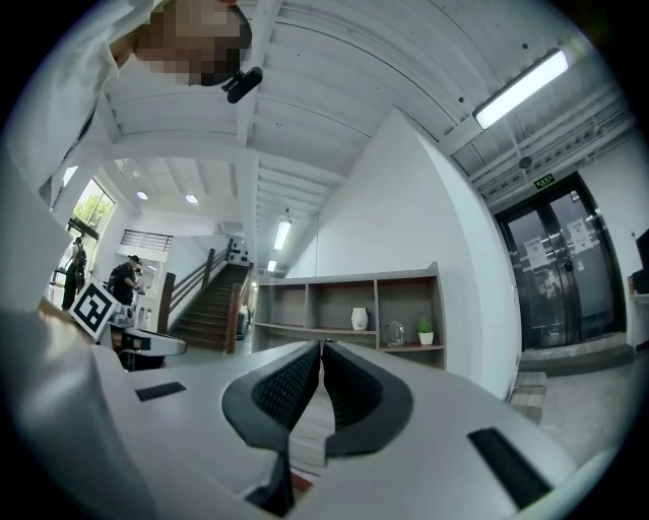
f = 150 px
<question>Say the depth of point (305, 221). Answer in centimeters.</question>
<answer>approximately 296 cm</answer>
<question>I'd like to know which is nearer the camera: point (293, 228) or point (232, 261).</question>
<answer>point (293, 228)</answer>
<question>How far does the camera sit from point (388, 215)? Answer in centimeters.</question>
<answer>approximately 103 cm</answer>
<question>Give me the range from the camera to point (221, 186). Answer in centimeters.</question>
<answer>approximately 256 cm</answer>
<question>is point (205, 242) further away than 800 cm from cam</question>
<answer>no</answer>
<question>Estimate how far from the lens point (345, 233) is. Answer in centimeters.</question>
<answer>approximately 161 cm</answer>
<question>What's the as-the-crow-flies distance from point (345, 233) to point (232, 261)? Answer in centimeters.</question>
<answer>approximately 489 cm</answer>
